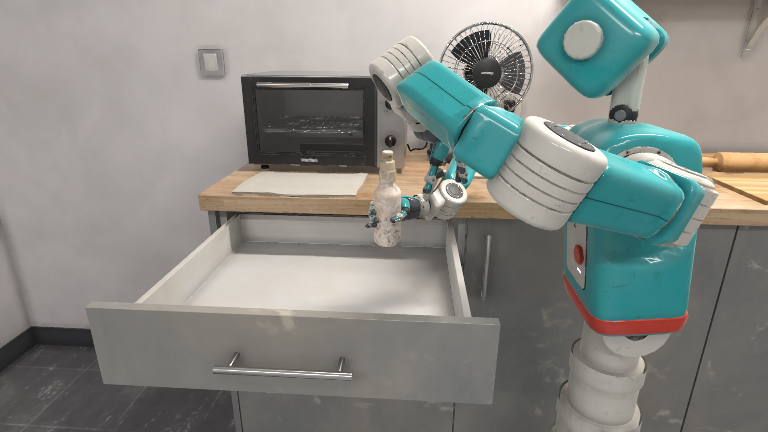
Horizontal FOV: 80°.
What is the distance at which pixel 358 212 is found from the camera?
3.518ft

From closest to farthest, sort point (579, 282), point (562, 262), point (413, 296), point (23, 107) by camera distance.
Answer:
point (579, 282) → point (413, 296) → point (562, 262) → point (23, 107)

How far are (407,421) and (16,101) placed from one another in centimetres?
177.5

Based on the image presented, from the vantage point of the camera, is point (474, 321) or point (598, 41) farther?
point (474, 321)

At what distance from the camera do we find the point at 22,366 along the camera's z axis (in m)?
1.903

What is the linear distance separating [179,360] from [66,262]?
61.23 inches

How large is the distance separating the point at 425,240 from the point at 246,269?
439mm

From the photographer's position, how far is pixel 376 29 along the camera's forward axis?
152.5 centimetres

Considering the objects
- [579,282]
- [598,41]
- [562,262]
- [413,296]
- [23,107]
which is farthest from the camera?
[23,107]

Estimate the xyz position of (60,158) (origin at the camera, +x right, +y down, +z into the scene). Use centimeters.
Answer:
(-122.9, -21.8, 175.4)

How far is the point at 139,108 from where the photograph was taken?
166.9 centimetres

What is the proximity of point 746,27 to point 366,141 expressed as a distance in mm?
1263

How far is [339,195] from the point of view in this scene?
1.071m

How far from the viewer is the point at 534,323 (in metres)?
1.182

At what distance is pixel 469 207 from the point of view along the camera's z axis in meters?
1.050

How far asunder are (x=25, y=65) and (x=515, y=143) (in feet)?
6.321

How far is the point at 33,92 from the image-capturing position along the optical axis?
66.00 inches

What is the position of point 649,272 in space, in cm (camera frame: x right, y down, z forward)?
(36.7, 7.8, 63.8)

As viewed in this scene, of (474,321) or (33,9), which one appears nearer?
(474,321)

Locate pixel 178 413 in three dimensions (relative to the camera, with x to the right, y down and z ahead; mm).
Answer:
(-739, 710, 1660)

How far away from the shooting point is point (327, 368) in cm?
69.6

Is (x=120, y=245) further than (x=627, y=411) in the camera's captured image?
Yes

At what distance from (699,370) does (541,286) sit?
1.585 feet
